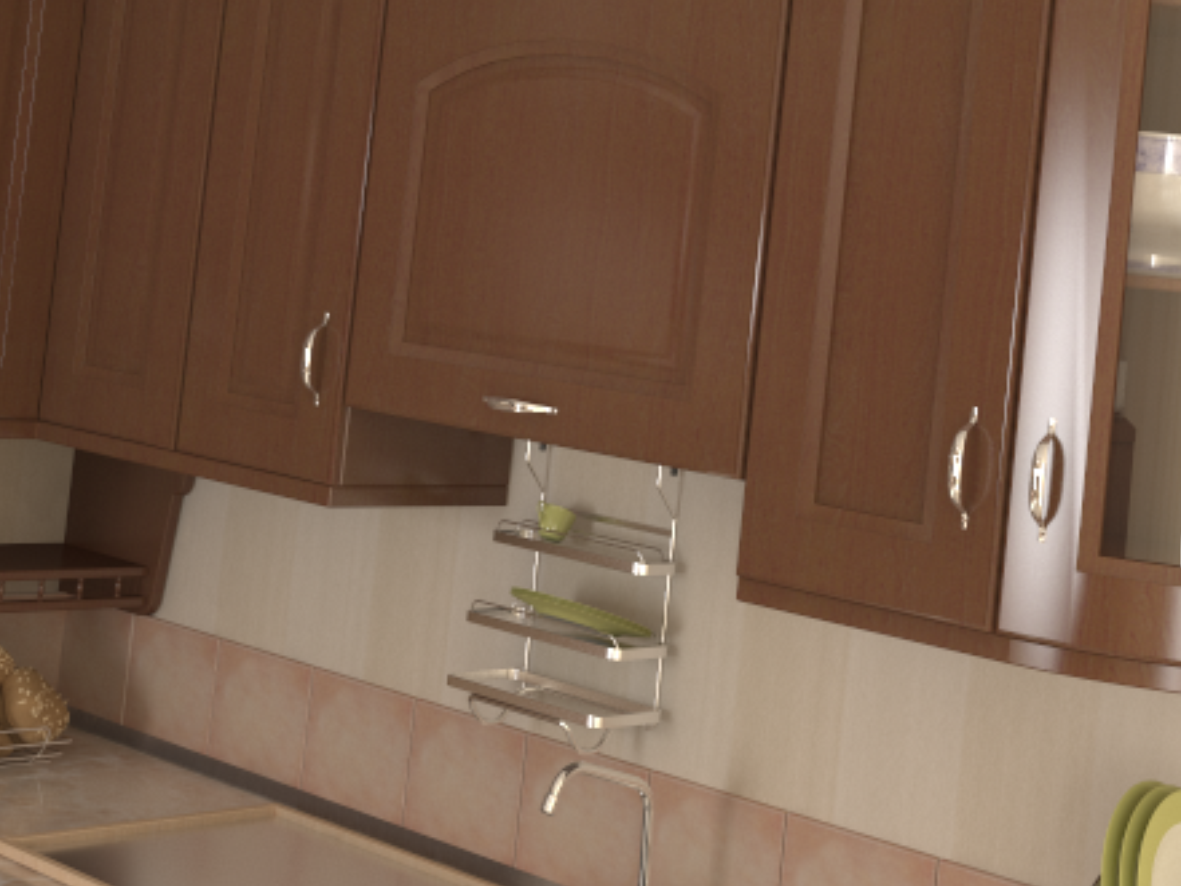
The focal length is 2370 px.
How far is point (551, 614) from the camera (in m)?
2.79
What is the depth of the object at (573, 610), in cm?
280.8
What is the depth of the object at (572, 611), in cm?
280.7
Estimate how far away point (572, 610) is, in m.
2.78
